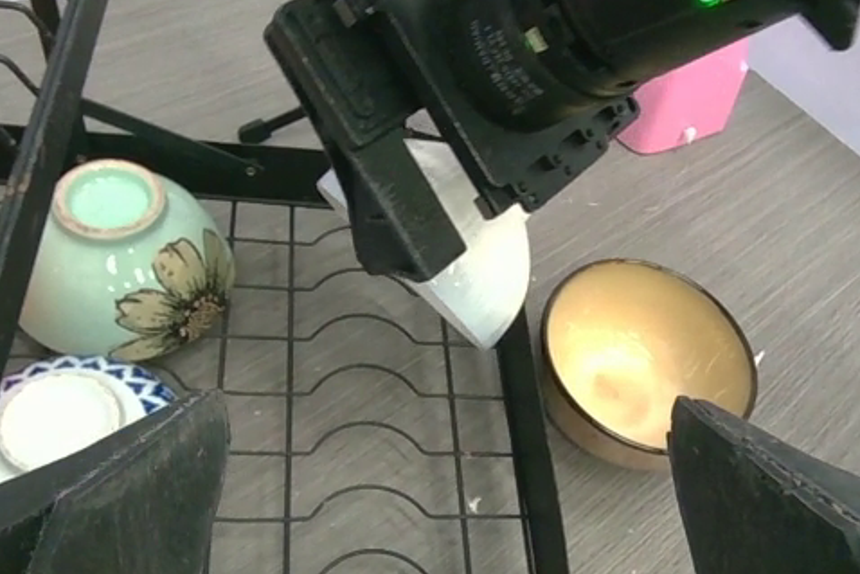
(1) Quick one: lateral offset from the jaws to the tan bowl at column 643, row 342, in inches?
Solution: right: 4.7 in
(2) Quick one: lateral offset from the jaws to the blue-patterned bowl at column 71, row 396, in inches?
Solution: left: 6.5 in
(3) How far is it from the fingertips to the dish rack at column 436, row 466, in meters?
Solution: about 0.293 m
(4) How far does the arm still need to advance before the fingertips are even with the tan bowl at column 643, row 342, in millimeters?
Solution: about 221 mm
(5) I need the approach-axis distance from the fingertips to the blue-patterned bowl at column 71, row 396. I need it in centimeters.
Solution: about 10.7 cm
